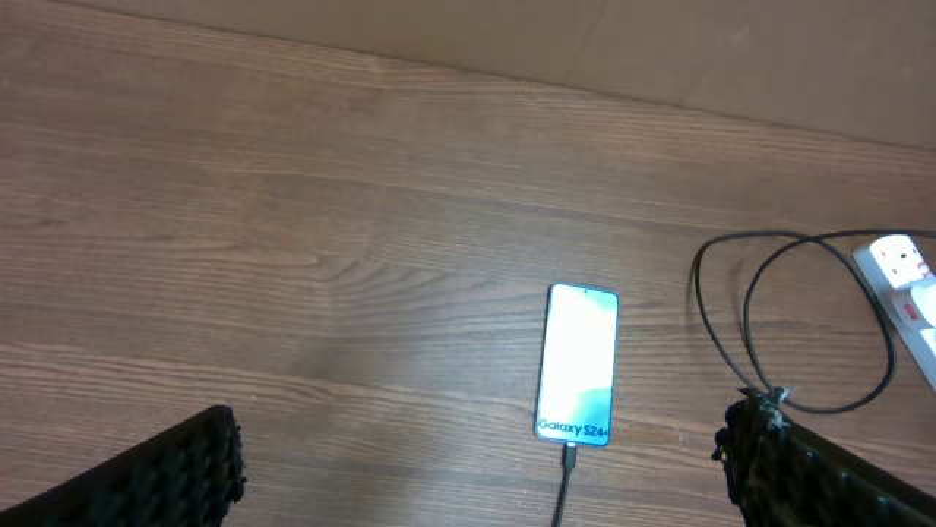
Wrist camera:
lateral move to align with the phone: 11.5 centimetres to the right
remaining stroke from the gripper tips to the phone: 33.9 centimetres
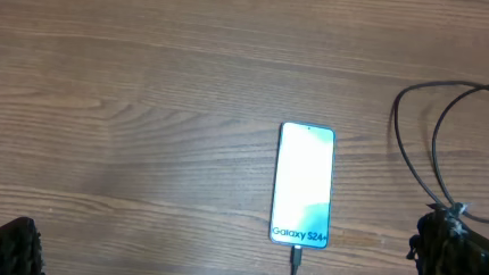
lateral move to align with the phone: 11.4 centimetres to the right
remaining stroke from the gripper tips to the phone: 33.6 centimetres
